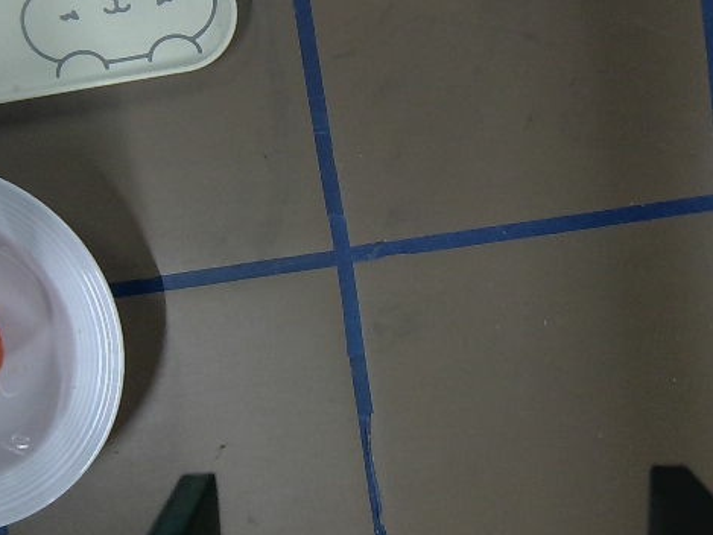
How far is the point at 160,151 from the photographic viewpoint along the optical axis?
0.429 m

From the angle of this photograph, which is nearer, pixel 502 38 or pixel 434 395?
pixel 502 38

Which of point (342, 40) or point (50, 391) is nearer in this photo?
point (342, 40)

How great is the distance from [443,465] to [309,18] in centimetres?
29.1

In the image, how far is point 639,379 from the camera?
1.461 ft

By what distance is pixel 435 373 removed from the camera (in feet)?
1.473

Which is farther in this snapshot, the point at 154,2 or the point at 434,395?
the point at 434,395

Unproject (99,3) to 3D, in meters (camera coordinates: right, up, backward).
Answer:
(-0.151, 0.155, -0.412)

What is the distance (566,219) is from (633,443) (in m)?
0.151

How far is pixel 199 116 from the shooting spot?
0.424 m

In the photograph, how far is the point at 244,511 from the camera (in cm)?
47.0

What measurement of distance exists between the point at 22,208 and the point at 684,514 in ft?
1.248

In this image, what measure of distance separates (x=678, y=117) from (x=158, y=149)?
12.35 inches

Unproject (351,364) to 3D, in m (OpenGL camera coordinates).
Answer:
(-0.003, -0.061, -0.449)

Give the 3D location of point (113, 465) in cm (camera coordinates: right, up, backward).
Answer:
(-15.6, -12.7, -46.7)

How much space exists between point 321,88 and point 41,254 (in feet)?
0.618

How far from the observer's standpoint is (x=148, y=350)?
0.452 m

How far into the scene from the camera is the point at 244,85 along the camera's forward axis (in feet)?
1.378

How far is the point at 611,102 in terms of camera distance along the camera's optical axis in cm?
41.5

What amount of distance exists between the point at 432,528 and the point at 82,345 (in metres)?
0.248

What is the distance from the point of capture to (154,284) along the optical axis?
0.444m
